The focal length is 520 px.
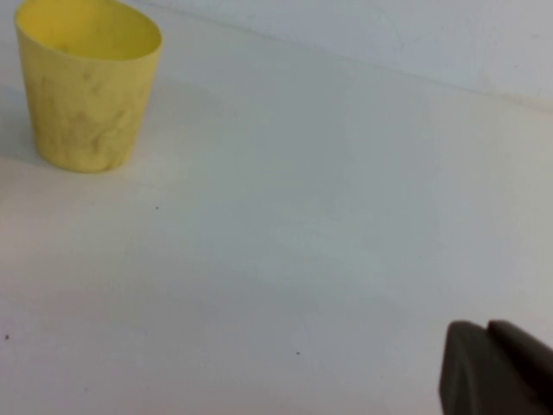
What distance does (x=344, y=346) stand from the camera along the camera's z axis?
0.979 ft

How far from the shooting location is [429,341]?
322 millimetres

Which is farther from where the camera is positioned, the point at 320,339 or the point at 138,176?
the point at 138,176

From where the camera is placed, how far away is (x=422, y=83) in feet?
2.011

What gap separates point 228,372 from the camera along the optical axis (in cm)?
26.3

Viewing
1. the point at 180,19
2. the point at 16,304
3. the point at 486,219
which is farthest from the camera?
the point at 180,19

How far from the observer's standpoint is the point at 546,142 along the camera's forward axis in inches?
23.72

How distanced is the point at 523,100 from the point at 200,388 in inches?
23.64

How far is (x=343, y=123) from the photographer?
0.484m

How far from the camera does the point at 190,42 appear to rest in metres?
0.503

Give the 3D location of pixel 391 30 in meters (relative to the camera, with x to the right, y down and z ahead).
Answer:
(0.132, -0.212, 0.594)

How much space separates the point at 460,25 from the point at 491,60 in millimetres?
69

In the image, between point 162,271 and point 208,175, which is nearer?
point 162,271

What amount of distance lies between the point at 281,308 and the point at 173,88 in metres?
0.225

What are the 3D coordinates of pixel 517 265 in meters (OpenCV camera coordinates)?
(0.188, 0.036, 0.410)

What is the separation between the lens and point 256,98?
18.33 inches

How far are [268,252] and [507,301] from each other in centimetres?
17.8

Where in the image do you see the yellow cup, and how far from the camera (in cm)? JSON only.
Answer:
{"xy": [87, 82], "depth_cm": 27.8}
